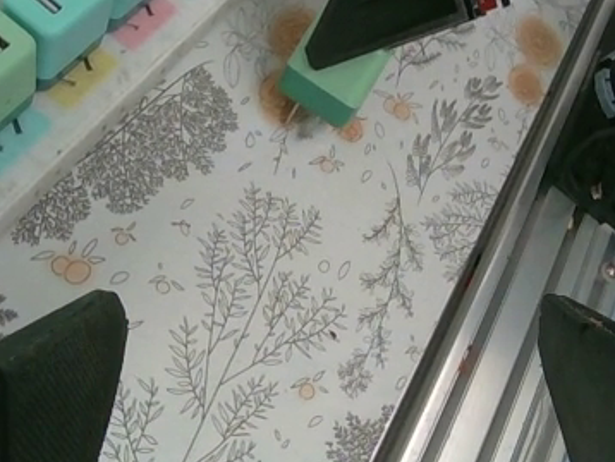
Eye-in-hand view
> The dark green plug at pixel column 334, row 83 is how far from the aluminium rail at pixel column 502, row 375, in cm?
18.2 cm.
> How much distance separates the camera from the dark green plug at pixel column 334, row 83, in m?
0.343 m.
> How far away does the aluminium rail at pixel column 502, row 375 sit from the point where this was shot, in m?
0.368 m.
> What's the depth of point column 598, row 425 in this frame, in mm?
114 mm.
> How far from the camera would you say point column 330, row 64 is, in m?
0.324 m.
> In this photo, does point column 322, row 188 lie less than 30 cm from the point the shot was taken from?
No.
